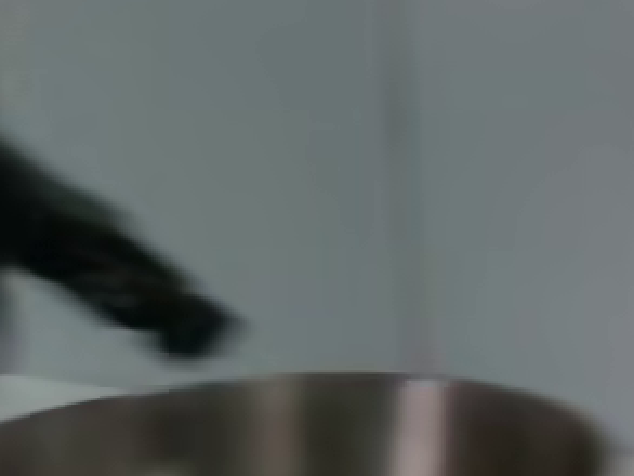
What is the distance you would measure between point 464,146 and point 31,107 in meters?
0.385

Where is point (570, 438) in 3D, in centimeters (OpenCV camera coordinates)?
(7.1, 5.7, 38.3)

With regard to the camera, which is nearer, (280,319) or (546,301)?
(546,301)

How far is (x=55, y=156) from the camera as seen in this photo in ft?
3.061

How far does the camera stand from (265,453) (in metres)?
0.459

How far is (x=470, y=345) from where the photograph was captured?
70.8 centimetres

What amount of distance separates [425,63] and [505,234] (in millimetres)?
100

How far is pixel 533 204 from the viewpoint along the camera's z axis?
671 millimetres

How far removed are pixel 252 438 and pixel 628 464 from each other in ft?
0.853

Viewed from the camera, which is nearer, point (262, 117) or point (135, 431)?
point (135, 431)

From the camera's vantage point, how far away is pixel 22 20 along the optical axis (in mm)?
940

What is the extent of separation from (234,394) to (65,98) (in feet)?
1.645

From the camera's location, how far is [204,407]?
46.2cm

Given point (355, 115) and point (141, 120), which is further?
point (141, 120)

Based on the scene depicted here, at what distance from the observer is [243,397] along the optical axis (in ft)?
1.519

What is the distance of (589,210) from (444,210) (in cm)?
8.4

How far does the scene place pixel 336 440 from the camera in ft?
1.491

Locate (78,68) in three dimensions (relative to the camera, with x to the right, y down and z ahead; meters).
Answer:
(-0.165, -0.119, 0.900)

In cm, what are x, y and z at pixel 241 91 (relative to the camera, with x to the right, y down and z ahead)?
(-4.6, -8.9, 79.5)

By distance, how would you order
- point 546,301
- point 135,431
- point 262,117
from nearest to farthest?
point 135,431, point 546,301, point 262,117

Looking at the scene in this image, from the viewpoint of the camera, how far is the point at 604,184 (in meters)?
0.643

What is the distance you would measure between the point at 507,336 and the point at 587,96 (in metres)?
0.132

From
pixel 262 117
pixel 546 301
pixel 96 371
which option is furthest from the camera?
pixel 96 371
